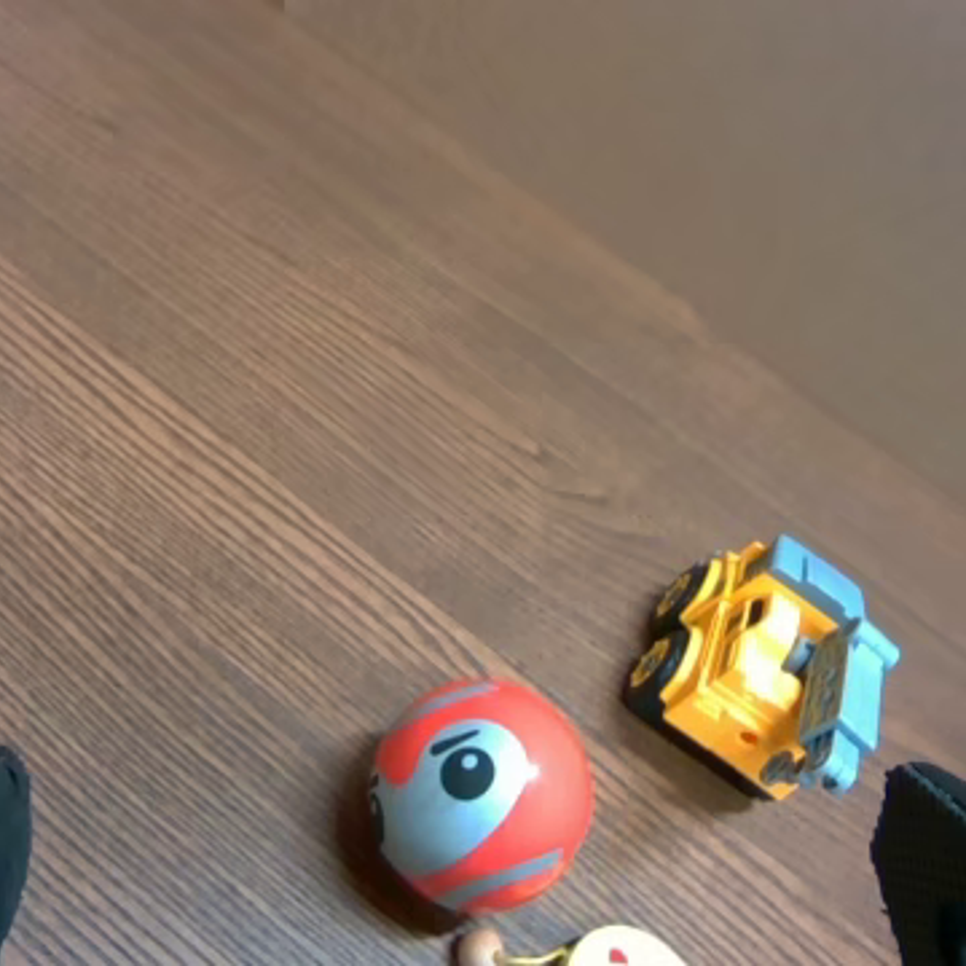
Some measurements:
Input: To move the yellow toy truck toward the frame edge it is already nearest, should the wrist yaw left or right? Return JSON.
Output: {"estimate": "left"}
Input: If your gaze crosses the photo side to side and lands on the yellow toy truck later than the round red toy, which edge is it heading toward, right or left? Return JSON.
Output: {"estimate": "right"}
